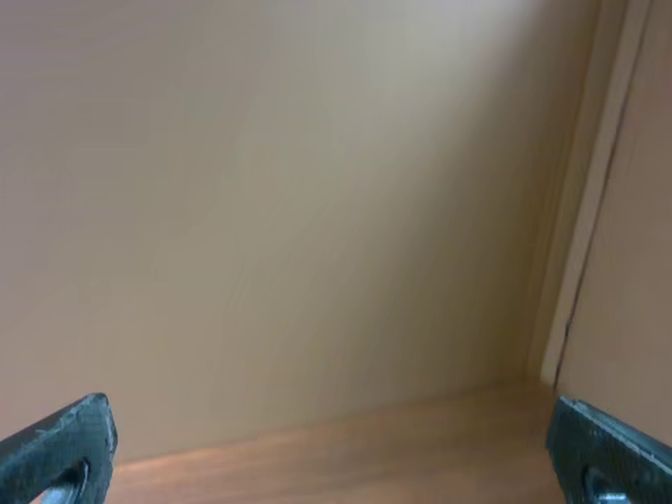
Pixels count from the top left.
### Depth estimate for the surface at (321, 191), please.
570 millimetres

### Depth estimate for the surface at (366, 371), please.
696 millimetres

### Depth estimate for the surface at (633, 150), please.
594 millimetres

